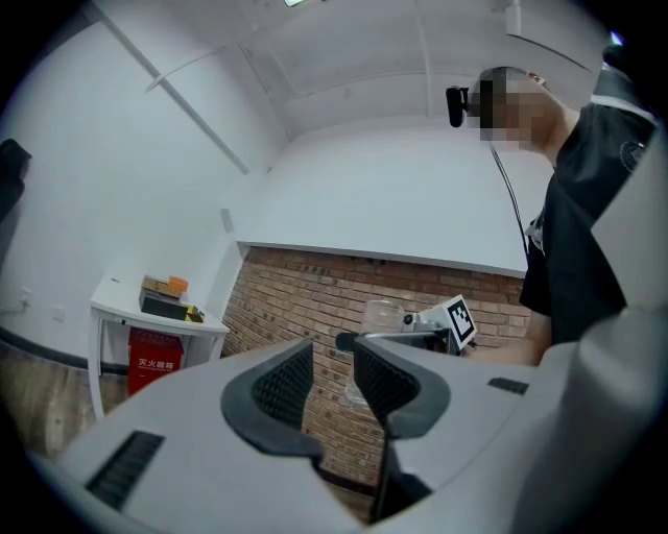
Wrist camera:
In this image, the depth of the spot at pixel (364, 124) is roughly 137.9 cm.
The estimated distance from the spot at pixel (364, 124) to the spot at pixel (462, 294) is 189.1 cm.
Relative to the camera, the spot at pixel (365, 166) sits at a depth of 108.9 cm.
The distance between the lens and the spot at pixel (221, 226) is 126.3 cm.
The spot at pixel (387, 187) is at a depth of 94.7 cm.
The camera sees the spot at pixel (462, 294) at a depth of 69.8 cm.
